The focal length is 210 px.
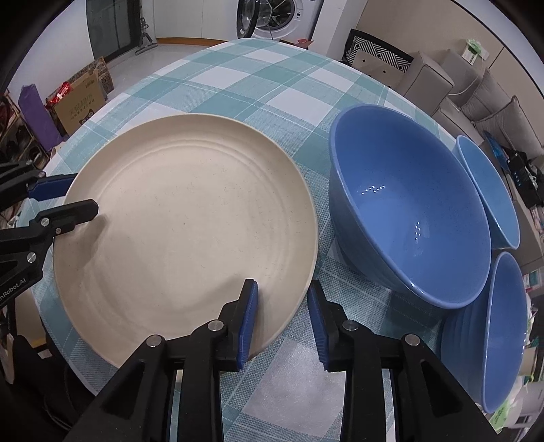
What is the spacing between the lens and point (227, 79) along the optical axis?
256 millimetres

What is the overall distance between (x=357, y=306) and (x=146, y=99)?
38.3 centimetres

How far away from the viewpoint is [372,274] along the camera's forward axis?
122 mm

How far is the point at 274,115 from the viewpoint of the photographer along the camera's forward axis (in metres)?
0.233

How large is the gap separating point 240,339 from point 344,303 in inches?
4.51

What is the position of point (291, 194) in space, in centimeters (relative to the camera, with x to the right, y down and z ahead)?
(0.7, -2.9, 14.9)

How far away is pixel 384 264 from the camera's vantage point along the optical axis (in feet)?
0.287

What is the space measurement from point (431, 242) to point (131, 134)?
29.4cm

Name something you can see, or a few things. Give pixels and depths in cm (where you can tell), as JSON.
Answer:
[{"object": "wide cream plate", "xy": [187, 211], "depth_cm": 15.4}, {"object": "cardboard box", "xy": [81, 99]}]

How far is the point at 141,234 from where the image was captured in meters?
0.139

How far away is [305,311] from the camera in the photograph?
0.154 meters

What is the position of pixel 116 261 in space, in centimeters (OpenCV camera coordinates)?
(-13.1, 2.0, 12.6)

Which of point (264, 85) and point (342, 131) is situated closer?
point (342, 131)

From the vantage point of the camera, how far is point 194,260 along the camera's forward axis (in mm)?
141

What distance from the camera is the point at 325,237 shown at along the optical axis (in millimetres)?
181

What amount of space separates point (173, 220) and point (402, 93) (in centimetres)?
126.5

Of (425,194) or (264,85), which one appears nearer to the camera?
(425,194)

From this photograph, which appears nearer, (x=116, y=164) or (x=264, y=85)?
(x=116, y=164)
